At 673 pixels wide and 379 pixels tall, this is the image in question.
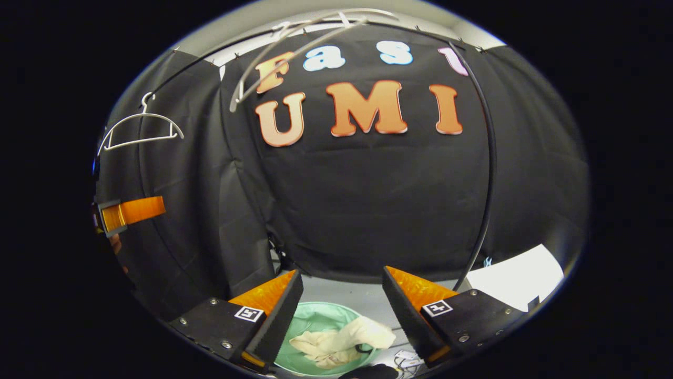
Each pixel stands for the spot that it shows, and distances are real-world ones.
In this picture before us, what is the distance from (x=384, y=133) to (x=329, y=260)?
3.349 ft

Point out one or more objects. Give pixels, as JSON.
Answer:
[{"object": "clothes", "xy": [336, 342]}]

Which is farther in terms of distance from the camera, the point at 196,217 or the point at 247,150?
the point at 247,150

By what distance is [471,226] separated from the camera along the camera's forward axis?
32.68 inches

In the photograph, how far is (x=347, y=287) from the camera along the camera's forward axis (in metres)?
1.057

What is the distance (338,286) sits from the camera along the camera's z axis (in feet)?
3.537

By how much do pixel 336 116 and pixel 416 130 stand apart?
1.407 ft

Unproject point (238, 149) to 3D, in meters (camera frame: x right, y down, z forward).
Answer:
(-0.674, -0.338, 0.960)

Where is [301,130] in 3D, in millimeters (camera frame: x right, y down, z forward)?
(-201, -396, 857)

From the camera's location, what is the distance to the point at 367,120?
2.552 ft

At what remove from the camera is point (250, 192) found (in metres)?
1.054

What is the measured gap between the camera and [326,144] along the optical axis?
86.6cm

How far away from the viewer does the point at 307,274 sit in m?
1.196

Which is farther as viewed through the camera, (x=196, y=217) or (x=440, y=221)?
(x=440, y=221)

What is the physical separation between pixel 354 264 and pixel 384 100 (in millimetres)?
1197

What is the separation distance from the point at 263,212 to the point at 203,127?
2.647 ft

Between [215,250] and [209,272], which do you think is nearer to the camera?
[209,272]

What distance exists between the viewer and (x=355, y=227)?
100.6cm
